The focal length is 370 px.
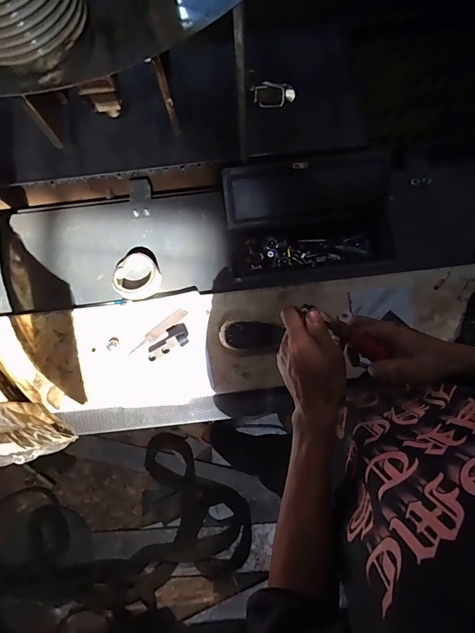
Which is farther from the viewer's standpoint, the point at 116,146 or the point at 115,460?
the point at 115,460

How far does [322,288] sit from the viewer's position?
770mm

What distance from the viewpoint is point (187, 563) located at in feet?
4.472

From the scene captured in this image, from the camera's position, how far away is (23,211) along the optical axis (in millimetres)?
876

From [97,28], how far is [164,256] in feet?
1.408

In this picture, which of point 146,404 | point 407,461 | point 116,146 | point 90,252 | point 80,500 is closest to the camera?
point 407,461

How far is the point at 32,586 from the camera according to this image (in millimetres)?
1346

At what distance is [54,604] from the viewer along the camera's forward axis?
1.344 meters

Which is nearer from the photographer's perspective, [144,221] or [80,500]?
[144,221]

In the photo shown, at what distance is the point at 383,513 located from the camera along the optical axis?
0.958ft

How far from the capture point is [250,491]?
1392 millimetres

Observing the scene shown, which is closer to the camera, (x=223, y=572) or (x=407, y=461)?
(x=407, y=461)

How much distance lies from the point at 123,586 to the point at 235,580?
41.8cm

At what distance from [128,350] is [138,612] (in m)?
1.153

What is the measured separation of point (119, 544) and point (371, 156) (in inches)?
60.90

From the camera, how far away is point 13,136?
82.1 centimetres

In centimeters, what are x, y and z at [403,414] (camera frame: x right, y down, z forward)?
(18.9, 11.2, 41.8)

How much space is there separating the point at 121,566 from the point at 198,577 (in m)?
0.295

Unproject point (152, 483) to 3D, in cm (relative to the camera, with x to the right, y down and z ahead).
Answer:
(-33.4, 65.9, 144.4)

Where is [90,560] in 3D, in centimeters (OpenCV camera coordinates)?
(-55.4, 91.9, 137.6)

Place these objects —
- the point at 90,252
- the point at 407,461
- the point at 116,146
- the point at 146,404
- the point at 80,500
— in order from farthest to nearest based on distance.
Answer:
the point at 80,500 → the point at 116,146 → the point at 90,252 → the point at 146,404 → the point at 407,461

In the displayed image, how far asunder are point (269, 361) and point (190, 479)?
0.913m

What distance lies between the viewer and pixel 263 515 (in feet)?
4.482
